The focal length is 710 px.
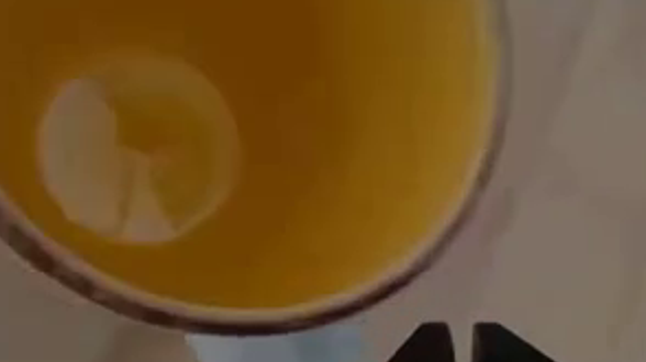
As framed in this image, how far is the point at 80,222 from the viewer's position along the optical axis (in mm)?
161

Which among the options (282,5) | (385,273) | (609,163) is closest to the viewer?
(385,273)

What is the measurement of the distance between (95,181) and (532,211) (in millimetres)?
145

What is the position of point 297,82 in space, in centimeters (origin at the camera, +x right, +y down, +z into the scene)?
(-0.5, -2.0, 15.2)

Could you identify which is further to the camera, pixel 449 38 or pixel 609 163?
pixel 609 163

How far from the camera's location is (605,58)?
0.268 meters

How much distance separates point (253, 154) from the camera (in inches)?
6.53

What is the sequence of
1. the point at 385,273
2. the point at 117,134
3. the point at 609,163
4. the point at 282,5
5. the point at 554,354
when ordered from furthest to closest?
the point at 609,163 > the point at 554,354 > the point at 117,134 > the point at 282,5 > the point at 385,273

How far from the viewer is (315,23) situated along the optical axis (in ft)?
0.472

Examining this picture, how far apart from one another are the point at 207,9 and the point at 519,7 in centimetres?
13.8

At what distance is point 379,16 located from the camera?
13.3cm

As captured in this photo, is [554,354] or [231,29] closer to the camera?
[231,29]

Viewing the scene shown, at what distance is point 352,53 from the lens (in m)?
0.139

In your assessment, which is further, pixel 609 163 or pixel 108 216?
pixel 609 163

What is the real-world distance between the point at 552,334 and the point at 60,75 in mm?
173

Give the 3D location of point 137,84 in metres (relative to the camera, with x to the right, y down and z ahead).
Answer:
(-0.042, -0.022, 0.172)

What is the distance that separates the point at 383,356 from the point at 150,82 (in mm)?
102

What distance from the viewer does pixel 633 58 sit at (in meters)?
0.275

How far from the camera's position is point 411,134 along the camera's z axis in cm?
12.7

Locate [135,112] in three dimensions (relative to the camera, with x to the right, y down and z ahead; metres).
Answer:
(-0.043, -0.015, 0.173)

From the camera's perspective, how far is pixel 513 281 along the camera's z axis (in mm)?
234

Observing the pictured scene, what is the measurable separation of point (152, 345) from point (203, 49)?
0.250 ft

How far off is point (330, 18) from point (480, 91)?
0.124 ft
